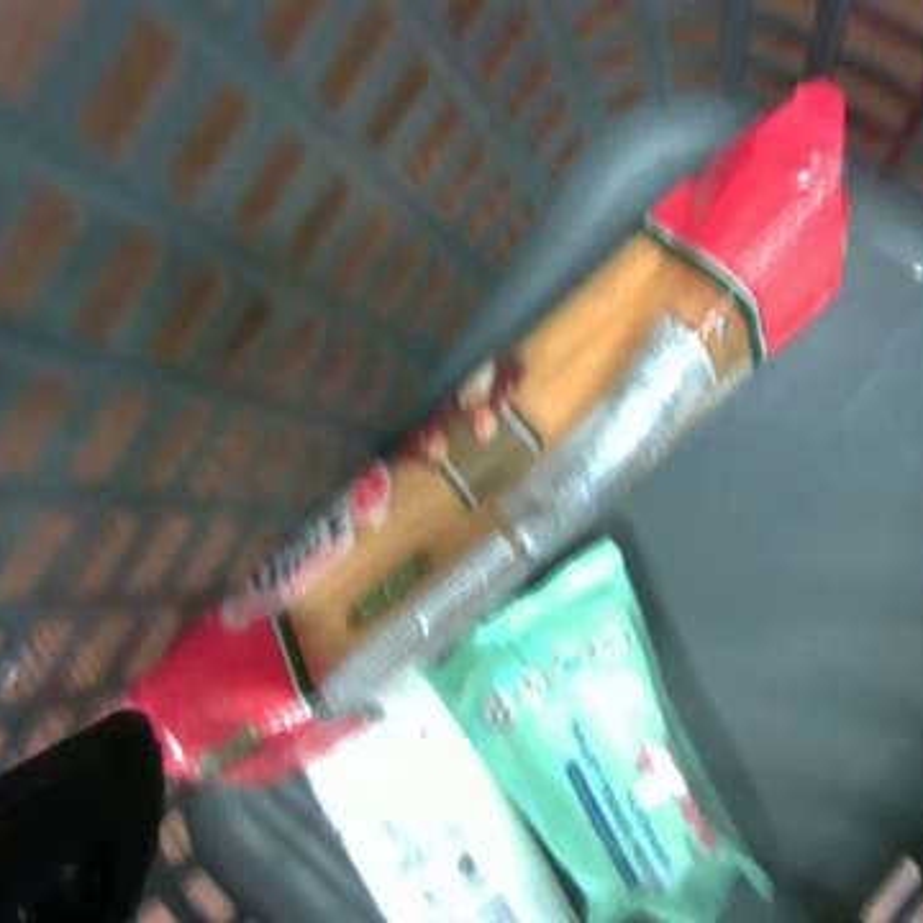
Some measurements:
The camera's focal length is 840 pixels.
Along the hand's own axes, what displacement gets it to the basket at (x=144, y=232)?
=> 8.7 cm left / 3.9 cm up / 10.9 cm forward
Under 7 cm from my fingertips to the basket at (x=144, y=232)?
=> No
